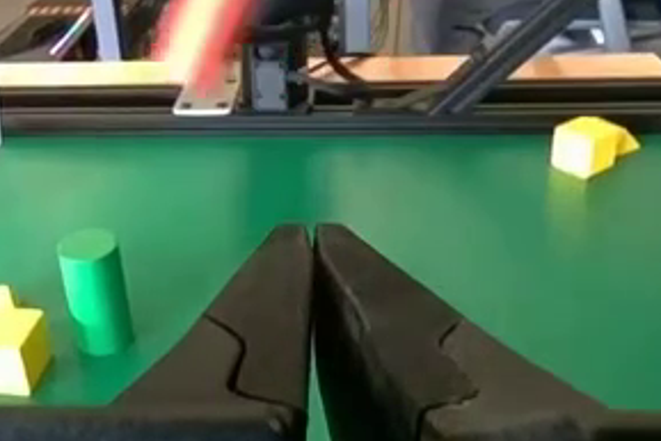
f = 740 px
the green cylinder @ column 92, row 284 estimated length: 2.7 inches
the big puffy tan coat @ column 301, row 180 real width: not in this picture
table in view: true
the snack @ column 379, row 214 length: not in this picture
